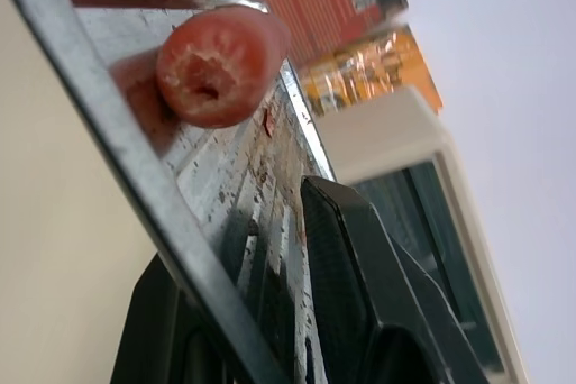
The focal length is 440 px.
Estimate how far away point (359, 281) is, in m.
0.062
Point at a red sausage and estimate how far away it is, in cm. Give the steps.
Location: (218, 71)
Opposite edges: (173, 30), (265, 94)
Size in the image = √((265 - 173)² + (94 - 30)²) = 112 px
Physical size ≈ 1.8 cm
Depth = focal length × physical size / size in the image = 440 × 1.8 / 112 = 7.1 cm
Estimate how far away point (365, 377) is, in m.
0.059
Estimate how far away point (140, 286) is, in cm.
7.0
